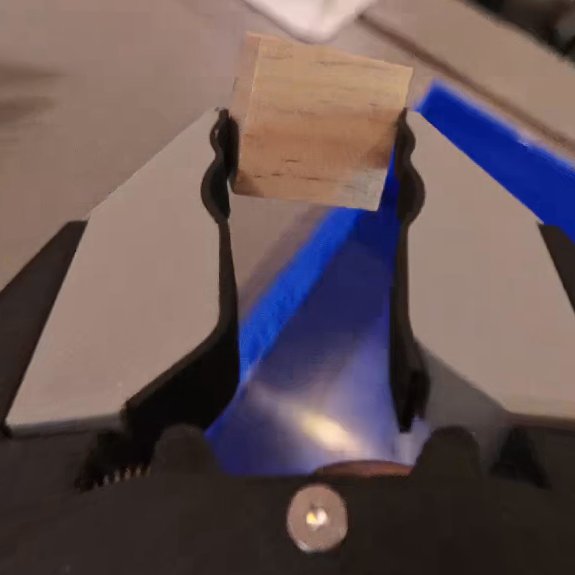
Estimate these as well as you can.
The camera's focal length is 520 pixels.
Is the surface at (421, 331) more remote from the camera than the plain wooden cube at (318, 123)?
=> No.
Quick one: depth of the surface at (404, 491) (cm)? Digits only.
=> 5.8
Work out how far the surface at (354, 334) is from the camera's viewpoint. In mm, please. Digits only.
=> 348
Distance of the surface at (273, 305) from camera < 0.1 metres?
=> No.
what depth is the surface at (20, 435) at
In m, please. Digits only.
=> 0.068
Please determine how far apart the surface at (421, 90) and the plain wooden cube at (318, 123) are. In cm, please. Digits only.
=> 41.3
